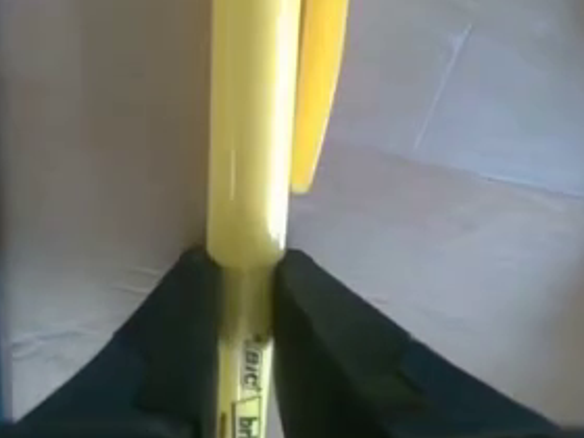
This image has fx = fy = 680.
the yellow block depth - Not in this picture
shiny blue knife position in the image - Not in view
